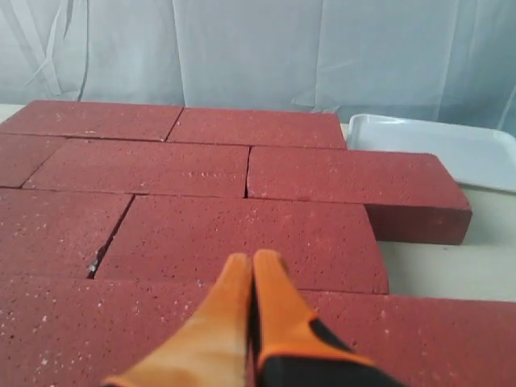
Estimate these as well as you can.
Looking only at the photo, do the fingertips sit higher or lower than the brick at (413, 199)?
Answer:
In the photo, the fingertips appear lower than the brick at (413, 199).
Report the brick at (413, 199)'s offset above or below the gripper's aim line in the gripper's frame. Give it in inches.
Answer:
Shift 3.9in down.
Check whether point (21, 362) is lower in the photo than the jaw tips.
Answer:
Yes.
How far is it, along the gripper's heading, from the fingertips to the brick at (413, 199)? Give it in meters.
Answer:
0.284m or so.
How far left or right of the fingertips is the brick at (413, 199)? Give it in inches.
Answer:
That's 6.7in right.
